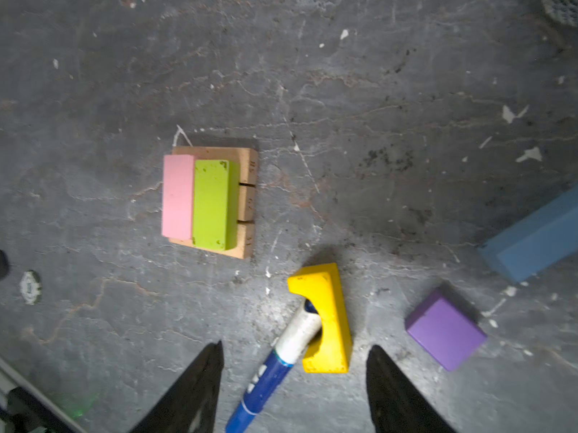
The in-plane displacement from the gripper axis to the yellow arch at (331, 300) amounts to 0.024 meters to the right and 0.020 meters down.
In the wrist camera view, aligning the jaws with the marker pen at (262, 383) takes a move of 0.022 meters to the left and 0.092 meters down.
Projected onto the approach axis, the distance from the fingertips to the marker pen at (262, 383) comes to 0.045 meters.
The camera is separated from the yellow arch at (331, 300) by 0.146 meters.
